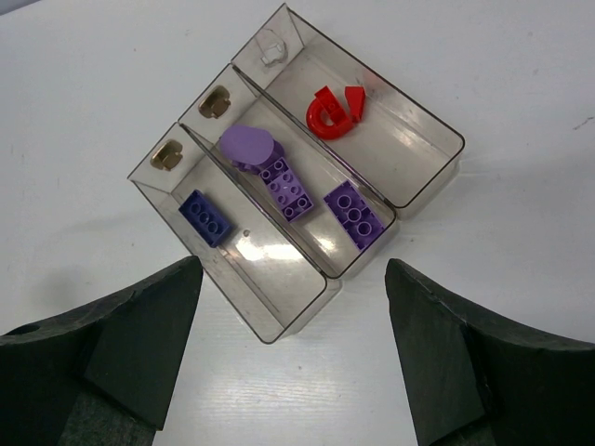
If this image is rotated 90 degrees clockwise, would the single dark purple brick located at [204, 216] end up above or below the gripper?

Above.

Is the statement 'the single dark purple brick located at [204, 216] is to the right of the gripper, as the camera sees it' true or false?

False.

